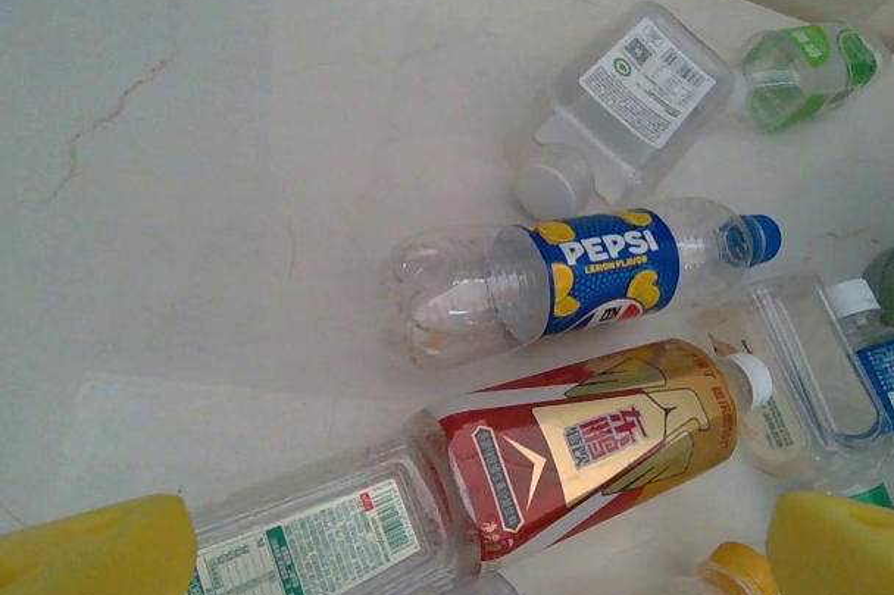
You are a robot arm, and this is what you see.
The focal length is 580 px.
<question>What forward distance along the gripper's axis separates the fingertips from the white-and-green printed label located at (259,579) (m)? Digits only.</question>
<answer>0.055</answer>
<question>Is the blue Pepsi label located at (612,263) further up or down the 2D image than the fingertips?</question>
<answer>up</answer>
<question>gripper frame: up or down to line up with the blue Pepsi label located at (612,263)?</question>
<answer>down</answer>
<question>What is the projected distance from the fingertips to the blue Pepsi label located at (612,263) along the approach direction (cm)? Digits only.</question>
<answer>18.3</answer>
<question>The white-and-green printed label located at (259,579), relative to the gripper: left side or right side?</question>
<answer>left</answer>
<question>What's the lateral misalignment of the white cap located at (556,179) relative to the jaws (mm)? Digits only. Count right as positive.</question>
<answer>41</answer>
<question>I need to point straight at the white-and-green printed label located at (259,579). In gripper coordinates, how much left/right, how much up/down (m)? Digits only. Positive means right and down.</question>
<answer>-0.068, 0.082</answer>
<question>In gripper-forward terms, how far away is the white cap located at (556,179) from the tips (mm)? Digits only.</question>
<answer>230</answer>
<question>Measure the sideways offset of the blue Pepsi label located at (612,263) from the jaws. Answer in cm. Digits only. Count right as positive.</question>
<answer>6.3</answer>
